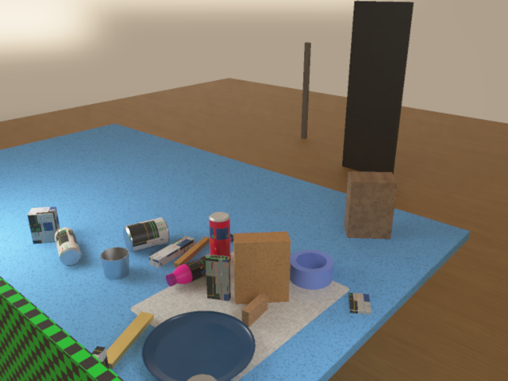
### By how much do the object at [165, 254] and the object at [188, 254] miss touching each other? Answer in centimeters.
1.1 cm

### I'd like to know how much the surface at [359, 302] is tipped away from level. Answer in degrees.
0 deg

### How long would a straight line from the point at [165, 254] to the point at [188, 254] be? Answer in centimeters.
6.0 cm

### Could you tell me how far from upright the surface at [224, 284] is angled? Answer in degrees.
0 deg

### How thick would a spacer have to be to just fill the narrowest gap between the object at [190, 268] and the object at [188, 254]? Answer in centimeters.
4.0 cm

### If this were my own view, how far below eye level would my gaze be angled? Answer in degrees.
23 deg

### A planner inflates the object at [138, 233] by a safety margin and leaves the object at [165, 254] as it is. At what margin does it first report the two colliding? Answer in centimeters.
2.2 cm

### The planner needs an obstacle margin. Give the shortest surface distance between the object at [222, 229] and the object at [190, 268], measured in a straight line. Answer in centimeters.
1.7 cm

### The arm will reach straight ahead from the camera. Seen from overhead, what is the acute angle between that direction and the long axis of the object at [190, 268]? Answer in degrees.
50 deg

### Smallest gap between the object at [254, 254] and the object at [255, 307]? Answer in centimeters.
1.3 cm

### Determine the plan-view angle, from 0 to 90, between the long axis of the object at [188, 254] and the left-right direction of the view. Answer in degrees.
65 deg

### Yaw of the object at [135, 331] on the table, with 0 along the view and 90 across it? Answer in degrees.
18 deg

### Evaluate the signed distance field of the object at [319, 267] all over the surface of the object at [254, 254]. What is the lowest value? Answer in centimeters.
3.3 cm

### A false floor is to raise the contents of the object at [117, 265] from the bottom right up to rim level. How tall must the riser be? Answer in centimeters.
4.9 cm

